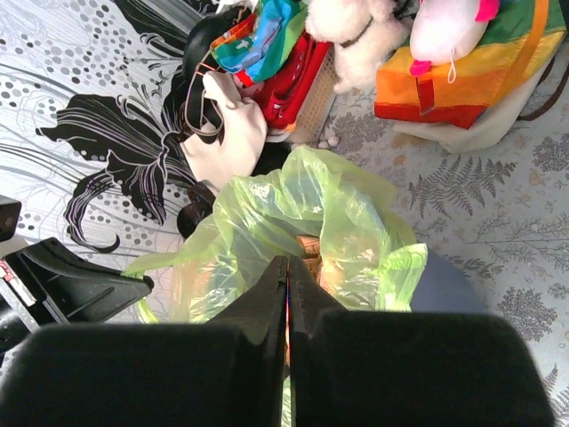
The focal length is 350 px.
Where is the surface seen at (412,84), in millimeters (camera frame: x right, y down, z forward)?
(209, -221, 565)

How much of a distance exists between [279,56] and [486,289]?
1.898 ft

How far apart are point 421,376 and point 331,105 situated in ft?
2.589

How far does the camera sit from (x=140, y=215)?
86.0 centimetres

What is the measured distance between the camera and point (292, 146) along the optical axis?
773 millimetres

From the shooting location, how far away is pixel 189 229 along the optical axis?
88.8 cm

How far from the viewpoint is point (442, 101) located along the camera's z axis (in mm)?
512

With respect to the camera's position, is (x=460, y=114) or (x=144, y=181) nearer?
(x=460, y=114)

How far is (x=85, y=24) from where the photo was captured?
752 millimetres

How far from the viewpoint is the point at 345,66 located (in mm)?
674

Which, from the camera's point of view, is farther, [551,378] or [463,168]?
[463,168]

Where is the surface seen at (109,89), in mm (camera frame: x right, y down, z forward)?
(-408, -299, 793)

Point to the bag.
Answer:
(347, 213)

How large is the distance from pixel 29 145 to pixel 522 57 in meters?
0.875

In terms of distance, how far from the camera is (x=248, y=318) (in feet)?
0.263

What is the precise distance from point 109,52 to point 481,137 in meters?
0.795

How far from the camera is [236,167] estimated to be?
80.4 centimetres

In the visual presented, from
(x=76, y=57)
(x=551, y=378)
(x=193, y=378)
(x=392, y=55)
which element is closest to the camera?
(x=193, y=378)
